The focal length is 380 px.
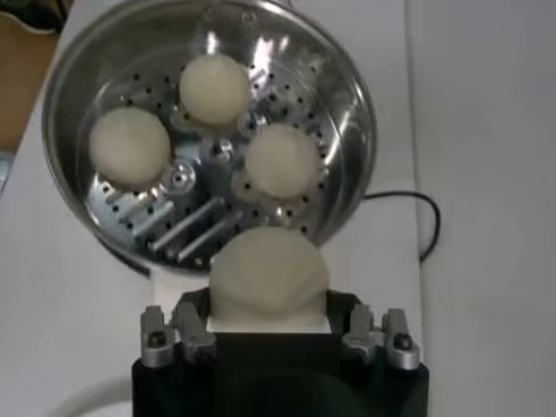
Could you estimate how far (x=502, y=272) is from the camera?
1.861 ft

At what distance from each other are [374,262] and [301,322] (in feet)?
1.131

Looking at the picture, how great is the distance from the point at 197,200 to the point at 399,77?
47.1 centimetres

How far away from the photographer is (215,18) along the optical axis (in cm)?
41.0

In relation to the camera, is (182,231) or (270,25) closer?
(182,231)

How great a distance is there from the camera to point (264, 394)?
0.124 meters

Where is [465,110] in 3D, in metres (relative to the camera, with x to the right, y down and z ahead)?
(0.322, -0.168, 0.670)

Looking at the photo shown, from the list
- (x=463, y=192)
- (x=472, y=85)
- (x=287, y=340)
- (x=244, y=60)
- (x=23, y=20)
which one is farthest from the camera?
(x=23, y=20)

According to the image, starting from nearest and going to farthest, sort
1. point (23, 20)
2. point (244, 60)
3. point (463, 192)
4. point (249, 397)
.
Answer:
point (249, 397) → point (244, 60) → point (463, 192) → point (23, 20)

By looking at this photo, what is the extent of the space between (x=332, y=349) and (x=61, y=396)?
0.407 m

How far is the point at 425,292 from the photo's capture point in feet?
1.754

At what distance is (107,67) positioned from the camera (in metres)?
0.384

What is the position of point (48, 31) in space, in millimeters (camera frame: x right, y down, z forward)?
(-916, -706, 1428)

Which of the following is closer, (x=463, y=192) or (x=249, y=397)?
(x=249, y=397)

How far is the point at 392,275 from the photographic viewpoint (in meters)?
0.540

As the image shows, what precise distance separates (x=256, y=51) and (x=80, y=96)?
20.2 cm

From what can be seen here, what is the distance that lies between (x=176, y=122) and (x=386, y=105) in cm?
38.9

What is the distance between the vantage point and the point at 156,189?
14.51 inches

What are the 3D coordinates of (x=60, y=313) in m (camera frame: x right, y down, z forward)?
(-0.269, 0.130, 0.442)

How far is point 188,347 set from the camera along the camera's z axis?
14.1 cm

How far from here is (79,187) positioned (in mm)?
340

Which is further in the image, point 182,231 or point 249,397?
point 182,231

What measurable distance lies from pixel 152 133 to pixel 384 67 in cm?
47.9
